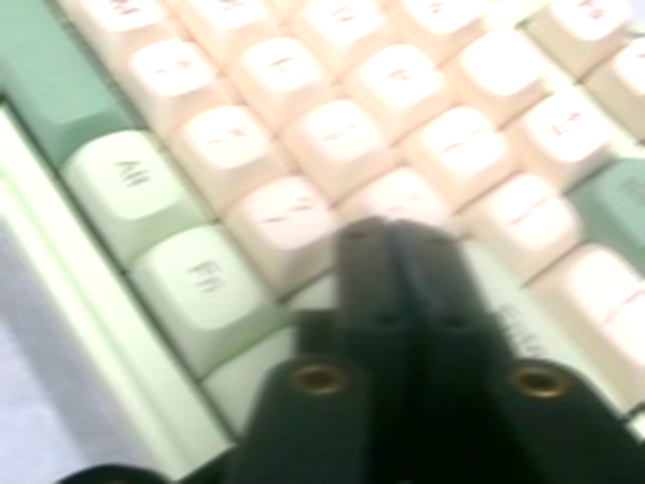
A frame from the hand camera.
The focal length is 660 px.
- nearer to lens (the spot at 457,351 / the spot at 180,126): the spot at 457,351
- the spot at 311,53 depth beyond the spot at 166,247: 0.031 m
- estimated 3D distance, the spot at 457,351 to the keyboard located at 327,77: 0.074 m
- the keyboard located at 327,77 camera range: 0.132 m
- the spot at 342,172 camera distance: 0.120 m
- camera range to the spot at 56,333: 0.127 m
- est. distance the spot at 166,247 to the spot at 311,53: 0.056 m
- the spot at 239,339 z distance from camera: 0.104 m
